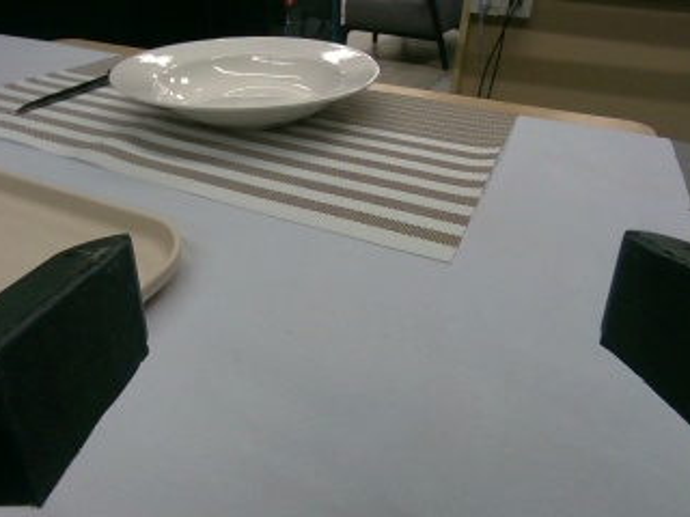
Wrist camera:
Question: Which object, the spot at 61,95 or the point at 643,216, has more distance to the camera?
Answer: the spot at 61,95

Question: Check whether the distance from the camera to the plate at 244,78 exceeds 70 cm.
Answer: no

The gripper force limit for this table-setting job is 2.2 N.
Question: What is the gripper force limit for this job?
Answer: The gripper force limit is 2.2 N.

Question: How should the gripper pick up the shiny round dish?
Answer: Grip it gently by the rim and keep it level, since it looks smooth and could slip or chip.

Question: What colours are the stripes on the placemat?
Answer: Brown and off-white

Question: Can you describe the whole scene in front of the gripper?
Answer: A table with a pale surface holds a striped placemat with a shiny white dish on it and a thin dark utensil beside the dish. Part of a beige tray is visible on the left, and two dark gripper fingers frame the view. Behind the table are a grey chair and some dark cables near a wall.

